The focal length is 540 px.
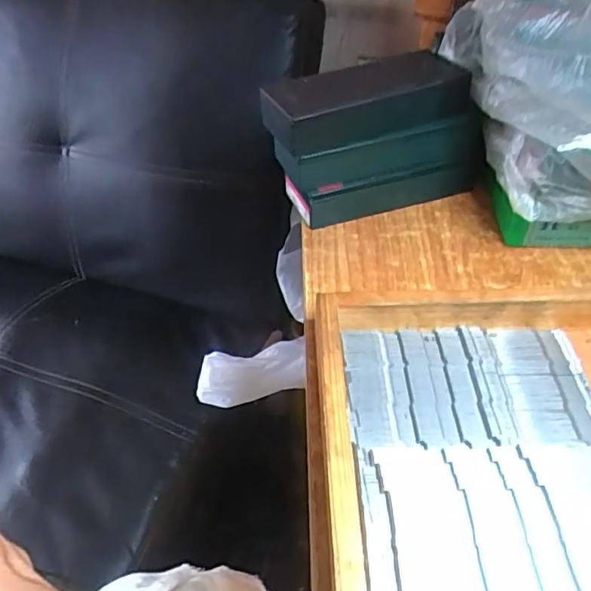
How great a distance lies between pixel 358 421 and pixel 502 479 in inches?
3.02

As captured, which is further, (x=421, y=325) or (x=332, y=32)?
(x=332, y=32)

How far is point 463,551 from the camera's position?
0.245 m

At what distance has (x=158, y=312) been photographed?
86.1cm

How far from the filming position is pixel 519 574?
0.237 meters

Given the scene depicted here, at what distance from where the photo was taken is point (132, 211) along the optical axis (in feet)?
2.875

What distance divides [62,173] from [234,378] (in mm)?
475

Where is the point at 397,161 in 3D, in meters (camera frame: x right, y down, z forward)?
(0.080, -0.105, 0.429)

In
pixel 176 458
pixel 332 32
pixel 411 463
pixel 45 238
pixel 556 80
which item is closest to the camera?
pixel 411 463

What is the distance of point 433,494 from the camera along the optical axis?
0.870 feet

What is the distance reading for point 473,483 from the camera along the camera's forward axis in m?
0.269

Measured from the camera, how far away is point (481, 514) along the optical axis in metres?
0.257

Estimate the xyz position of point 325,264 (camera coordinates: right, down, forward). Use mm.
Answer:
(22, -23, 405)

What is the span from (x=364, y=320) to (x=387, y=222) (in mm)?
127

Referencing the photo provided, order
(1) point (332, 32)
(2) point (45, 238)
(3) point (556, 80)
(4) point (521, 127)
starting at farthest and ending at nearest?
(2) point (45, 238) > (1) point (332, 32) > (4) point (521, 127) > (3) point (556, 80)

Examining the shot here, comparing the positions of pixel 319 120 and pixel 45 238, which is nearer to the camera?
pixel 319 120

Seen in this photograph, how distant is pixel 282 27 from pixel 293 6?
1.64 inches

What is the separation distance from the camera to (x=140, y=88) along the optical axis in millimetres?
809

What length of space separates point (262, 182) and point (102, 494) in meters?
0.453

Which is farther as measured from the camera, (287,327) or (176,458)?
(287,327)

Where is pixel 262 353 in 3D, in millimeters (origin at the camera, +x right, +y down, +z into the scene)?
(-45, 81, 755)

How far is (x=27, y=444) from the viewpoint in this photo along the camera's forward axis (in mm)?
693

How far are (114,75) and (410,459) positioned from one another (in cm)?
75.4
